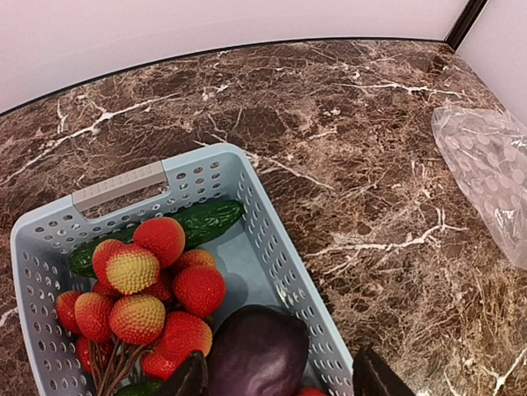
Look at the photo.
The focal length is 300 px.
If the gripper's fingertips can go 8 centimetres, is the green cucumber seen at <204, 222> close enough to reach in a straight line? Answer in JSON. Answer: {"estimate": false}
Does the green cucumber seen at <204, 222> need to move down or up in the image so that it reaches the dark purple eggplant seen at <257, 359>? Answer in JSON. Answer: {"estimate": "down"}
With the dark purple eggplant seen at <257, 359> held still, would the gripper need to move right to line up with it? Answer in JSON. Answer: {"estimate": false}
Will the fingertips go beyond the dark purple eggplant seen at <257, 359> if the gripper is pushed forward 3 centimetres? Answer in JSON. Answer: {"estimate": false}
